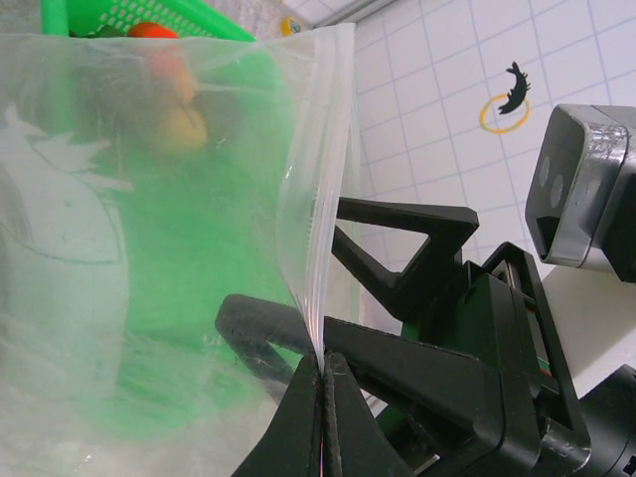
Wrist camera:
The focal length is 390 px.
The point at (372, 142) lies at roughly 80 cm from the camera.
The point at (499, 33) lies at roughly 66 cm from the camera.
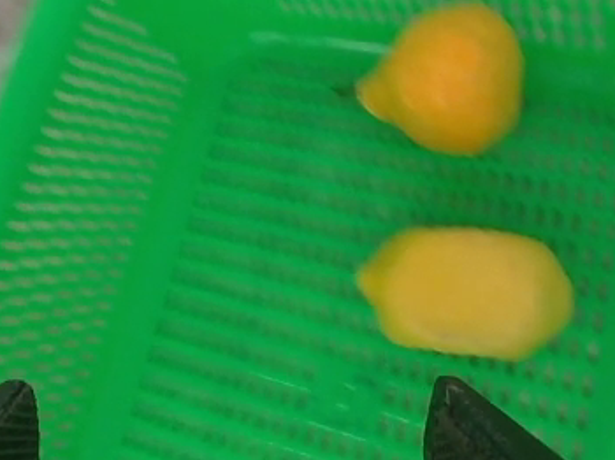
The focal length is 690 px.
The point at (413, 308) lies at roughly 24 cm from the camera.
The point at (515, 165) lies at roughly 29 cm from the camera.
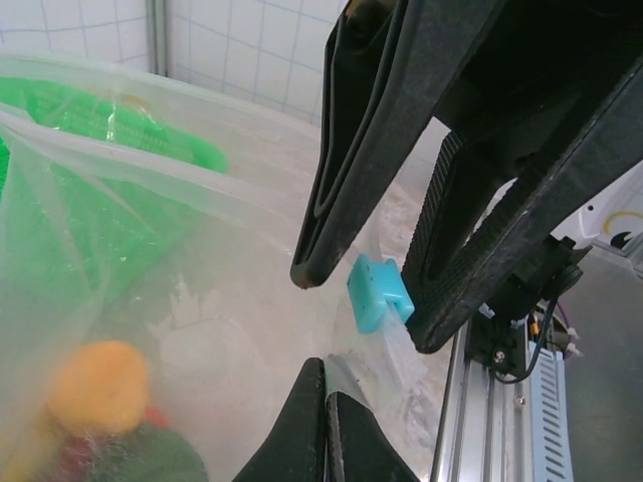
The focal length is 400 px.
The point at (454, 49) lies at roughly 6 cm from the camera.
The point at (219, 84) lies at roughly 85 cm from the camera.
